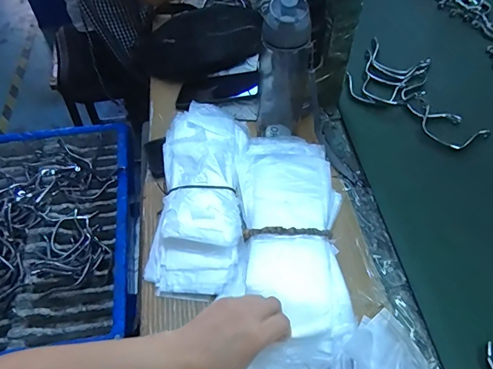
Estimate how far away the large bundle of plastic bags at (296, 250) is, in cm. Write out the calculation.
Edges: (281, 137), (303, 336)
Real span ≈ 27.8 cm
Apparent span = √((303 - 281)² + (336 - 137)²) = 200 px
Focal length ≈ 390 px
Distance from the camera = focal length × real span / apparent span = 390 × 27.8 / 200 = 54.2 cm
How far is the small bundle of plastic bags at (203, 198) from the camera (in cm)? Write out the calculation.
Edges: (197, 102), (190, 294)
Real span ≈ 28.3 cm
Apparent span = √((197 - 190)² + (294 - 102)²) = 192 px
Distance from the camera = focal length × real span / apparent span = 390 × 28.3 / 192 = 57.5 cm
